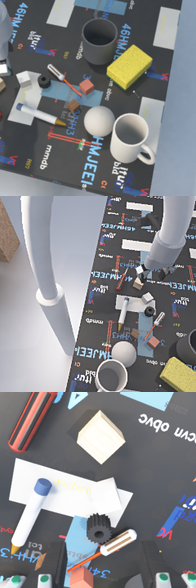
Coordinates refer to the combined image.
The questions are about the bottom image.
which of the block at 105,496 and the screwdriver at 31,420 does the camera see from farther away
The block
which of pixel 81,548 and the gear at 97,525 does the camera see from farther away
Pixel 81,548
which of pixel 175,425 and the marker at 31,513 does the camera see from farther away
The marker at 31,513
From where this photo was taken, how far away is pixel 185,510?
About 25.8 centimetres
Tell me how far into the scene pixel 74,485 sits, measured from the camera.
About 23.6 centimetres
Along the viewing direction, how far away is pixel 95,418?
About 18.6 centimetres
